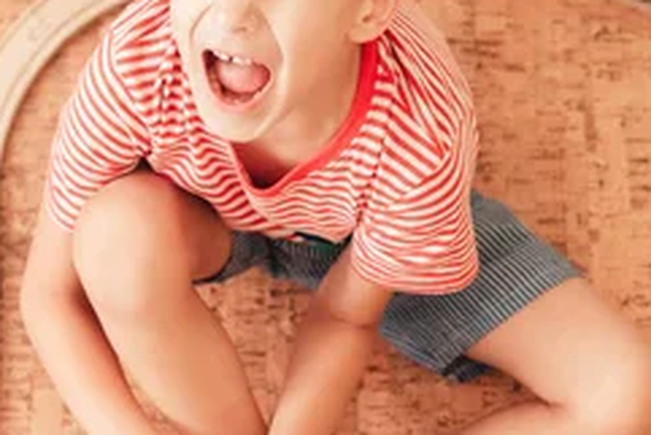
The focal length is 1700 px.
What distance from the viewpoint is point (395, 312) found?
1.09 meters

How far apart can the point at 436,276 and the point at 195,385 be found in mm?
158

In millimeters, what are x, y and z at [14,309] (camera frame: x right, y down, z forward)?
(-210, 62, 1159)

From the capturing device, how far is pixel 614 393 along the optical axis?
41.2 inches

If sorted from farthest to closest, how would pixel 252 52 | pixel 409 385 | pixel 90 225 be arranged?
pixel 409 385 > pixel 90 225 > pixel 252 52

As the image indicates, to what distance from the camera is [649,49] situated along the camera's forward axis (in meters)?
1.20

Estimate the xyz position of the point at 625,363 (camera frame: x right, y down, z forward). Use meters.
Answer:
(0.19, 0.09, 1.05)

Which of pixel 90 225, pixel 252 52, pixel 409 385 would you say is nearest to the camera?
pixel 252 52

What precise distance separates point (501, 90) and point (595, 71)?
69mm

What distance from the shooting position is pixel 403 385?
114 centimetres

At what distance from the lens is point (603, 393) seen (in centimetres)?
105

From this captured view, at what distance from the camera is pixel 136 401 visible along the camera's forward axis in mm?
1042

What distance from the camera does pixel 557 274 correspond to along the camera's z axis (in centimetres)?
107

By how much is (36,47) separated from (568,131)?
0.38 m

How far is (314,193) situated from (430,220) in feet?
0.22

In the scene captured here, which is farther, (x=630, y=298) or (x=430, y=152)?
(x=630, y=298)

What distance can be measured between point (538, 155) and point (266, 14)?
0.45 m

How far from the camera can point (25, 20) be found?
1203 millimetres

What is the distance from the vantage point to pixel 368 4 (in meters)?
0.80

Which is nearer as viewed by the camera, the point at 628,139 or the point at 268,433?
the point at 268,433

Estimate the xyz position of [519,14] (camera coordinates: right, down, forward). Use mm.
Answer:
(138, -144, 1207)

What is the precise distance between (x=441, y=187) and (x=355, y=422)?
0.96 ft

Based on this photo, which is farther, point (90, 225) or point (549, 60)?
point (549, 60)
